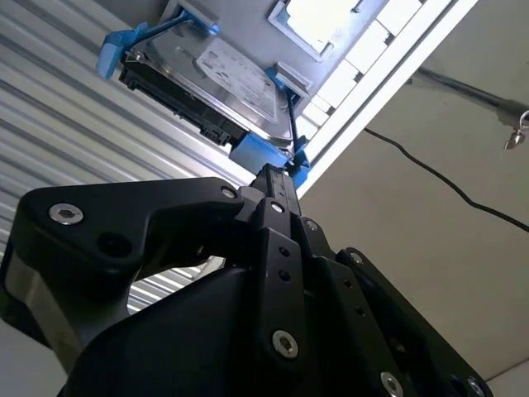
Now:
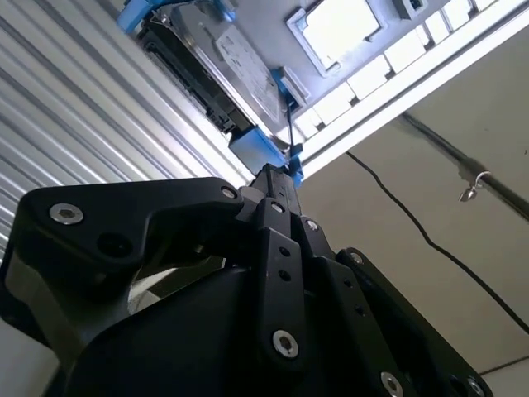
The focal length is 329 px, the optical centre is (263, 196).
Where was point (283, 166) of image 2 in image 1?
[285, 164]
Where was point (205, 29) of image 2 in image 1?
[184, 51]
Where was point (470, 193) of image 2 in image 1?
[517, 138]
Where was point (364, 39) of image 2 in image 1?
[351, 11]
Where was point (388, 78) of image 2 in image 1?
[388, 44]
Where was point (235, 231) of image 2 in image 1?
moved
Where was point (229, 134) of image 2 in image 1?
[227, 145]
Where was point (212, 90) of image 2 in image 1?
[198, 109]
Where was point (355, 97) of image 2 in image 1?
[359, 72]
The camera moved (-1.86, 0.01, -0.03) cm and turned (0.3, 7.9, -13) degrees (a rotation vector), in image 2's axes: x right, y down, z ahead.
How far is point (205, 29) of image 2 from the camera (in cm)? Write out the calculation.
Match in image 1: (184, 51)
Lens distortion: small
Without the rotation = (184, 51) rotated by (-0.3, -7.9, 13) degrees = (171, 28)
Shift in x = 171 − 205 = -34 px
Pixels from centre = 171 − 263 = -92 px
Depth = (focal length × move right − pixels from centre × move ahead) ÷ shift = (329 × (-1.86) − (-92) × (-0.03)) ÷ (-34) = (-611.94 − 2.76) ÷ (-34) = -614.7 ÷ (-34) = 18.1 cm
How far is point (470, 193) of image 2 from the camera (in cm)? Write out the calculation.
Match in image 1: (517, 138)
Lens distortion: small
Without the rotation = (517, 138) rotated by (-0.3, -7.9, 13) degrees = (457, 193)
Shift in x = 457 − 470 = -13 px
Pixels from centre = 457 − 263 = 194 px
Depth = (focal length × move right − pixels from centre × move ahead) ÷ shift = (329 × (-1.86) − 194 × (-0.03)) ÷ (-13) = (-611.94 − (-5.82)) ÷ (-13) = -606.12 ÷ (-13) = 46.6 cm
